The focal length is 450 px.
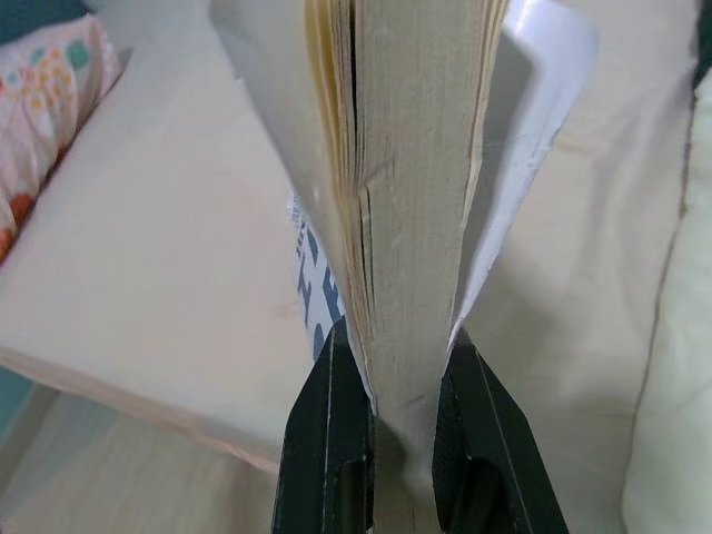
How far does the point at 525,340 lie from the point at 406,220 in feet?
0.845

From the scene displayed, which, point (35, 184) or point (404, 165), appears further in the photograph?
point (35, 184)

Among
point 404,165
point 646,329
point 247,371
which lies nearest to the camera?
point 404,165

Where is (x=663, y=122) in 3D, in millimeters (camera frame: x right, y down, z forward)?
(224, -100, 325)

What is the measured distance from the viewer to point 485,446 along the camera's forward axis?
6.6 centimetres

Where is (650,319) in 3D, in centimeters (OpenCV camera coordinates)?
(17.7, 3.6, 26.8)

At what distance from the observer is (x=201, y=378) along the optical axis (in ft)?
1.312

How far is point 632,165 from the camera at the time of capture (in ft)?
1.051

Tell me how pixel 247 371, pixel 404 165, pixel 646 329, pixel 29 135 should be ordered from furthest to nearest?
1. pixel 29 135
2. pixel 247 371
3. pixel 646 329
4. pixel 404 165

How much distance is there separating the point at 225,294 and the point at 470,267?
40.4cm

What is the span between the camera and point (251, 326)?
405 mm

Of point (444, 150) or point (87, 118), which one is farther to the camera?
point (87, 118)

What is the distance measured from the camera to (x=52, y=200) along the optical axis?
763 mm

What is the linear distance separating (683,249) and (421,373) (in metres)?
0.270

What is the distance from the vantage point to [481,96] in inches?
2.43

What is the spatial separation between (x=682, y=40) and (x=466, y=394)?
0.418 metres

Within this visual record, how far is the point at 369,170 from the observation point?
6.2 centimetres

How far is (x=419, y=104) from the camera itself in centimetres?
6.0

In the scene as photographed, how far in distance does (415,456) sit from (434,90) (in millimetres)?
60

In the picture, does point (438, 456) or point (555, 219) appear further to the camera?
point (555, 219)

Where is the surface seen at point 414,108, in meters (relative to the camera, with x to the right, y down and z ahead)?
(0.008, -0.020, 0.061)

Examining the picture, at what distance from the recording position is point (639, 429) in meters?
0.245

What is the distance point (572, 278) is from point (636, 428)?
0.097 metres
